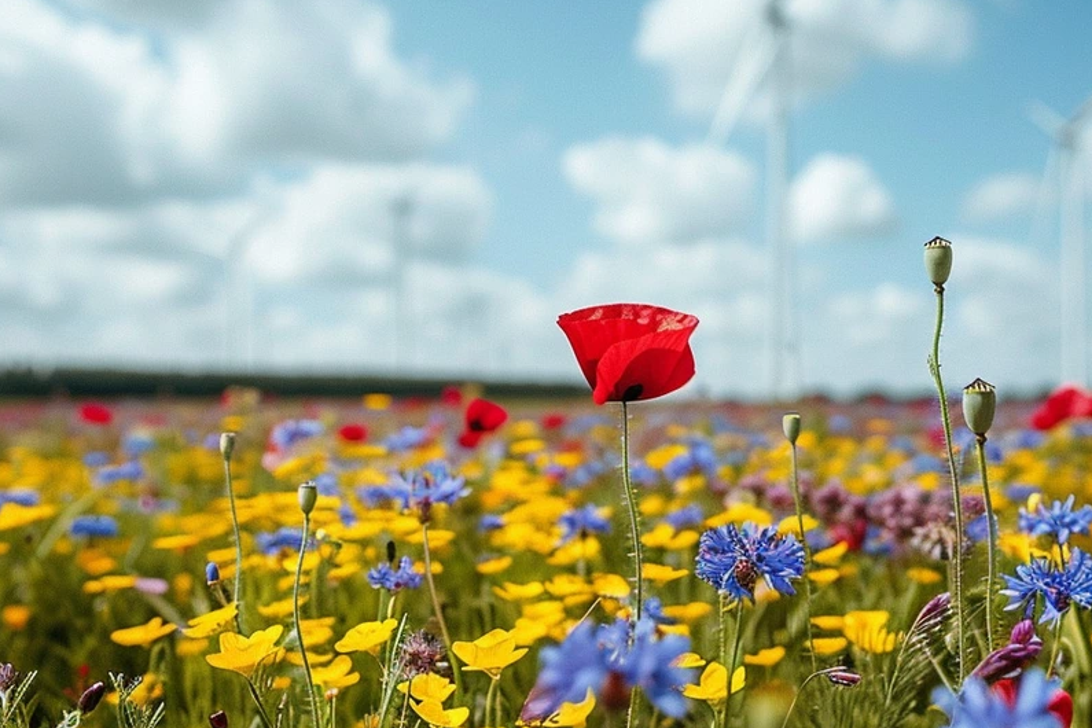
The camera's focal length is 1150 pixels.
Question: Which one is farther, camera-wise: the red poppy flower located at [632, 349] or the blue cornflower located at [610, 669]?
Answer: It's the red poppy flower.

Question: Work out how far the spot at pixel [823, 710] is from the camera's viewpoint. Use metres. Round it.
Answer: Somewhere near 0.53 metres.

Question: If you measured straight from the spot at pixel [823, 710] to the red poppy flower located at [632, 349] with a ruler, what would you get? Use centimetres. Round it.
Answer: About 20 centimetres apart.

